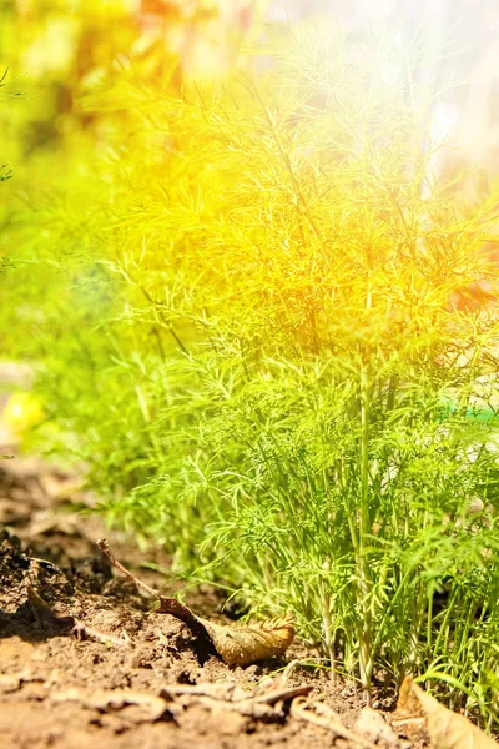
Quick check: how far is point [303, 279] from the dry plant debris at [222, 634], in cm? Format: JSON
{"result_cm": 18.8}
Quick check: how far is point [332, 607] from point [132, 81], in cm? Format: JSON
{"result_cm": 28.3}
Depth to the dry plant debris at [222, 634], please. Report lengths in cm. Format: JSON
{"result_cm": 65.8}
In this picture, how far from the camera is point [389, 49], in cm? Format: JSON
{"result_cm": 60.8}
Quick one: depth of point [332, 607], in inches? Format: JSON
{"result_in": 25.5}
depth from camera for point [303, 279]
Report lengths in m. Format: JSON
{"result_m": 0.610}
